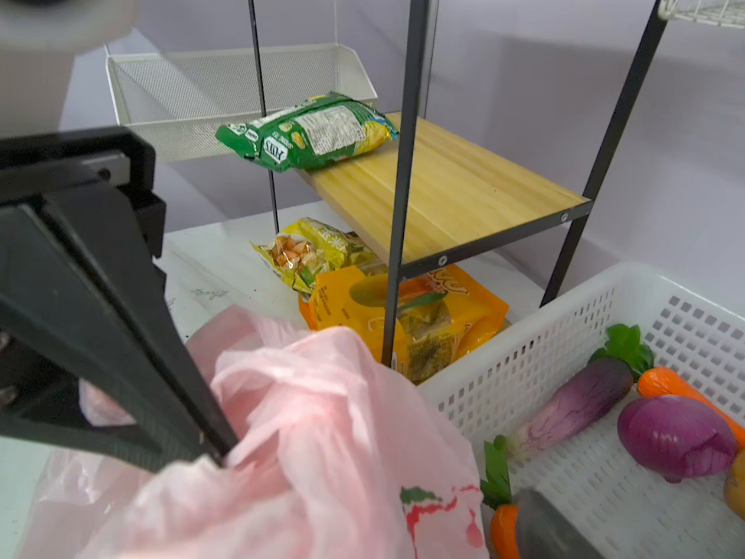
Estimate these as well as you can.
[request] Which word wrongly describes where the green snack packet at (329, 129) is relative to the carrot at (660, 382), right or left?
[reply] Right
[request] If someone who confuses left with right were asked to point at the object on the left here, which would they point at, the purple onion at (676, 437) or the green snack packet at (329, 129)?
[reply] The purple onion
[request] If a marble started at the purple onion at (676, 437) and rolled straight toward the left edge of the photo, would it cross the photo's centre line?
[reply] Yes
